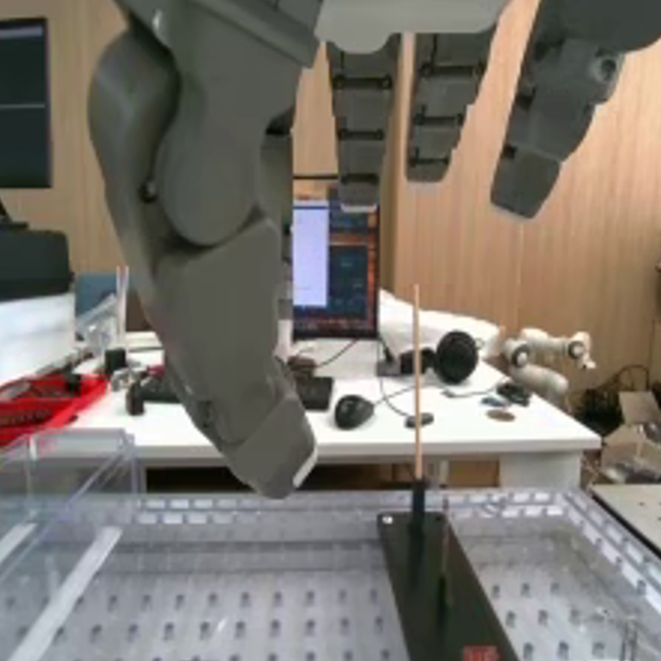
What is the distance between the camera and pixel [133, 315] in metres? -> 2.238
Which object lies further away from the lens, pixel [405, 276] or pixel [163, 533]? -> pixel [405, 276]
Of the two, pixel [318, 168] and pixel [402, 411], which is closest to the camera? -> pixel [402, 411]
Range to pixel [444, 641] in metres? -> 0.268
